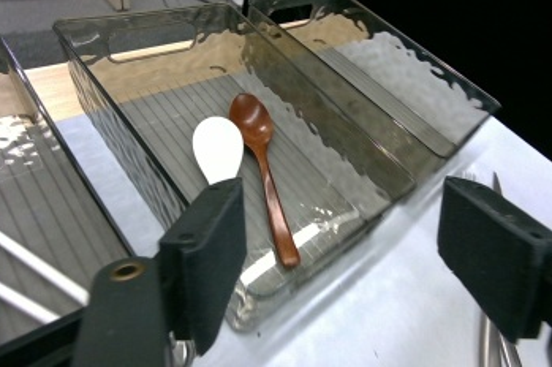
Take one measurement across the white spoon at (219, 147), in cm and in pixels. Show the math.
Actual size ≈ 4.2 cm
Opposite edges: (195, 155), (242, 141)
Apparent size = √((242 − 195)² + (155 − 141)²) = 49 px
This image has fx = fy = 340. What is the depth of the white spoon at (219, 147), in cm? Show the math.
Depth = focal length × actual size ÷ apparent size = 340 × 4.2 ÷ 49 = 29.1 cm
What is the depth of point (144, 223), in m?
0.256
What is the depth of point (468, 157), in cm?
42.9
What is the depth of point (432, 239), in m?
0.331
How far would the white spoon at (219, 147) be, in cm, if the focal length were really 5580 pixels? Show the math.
Depth = focal length × actual size ÷ apparent size = 5580 × 4.2 ÷ 49 = 478.3 cm
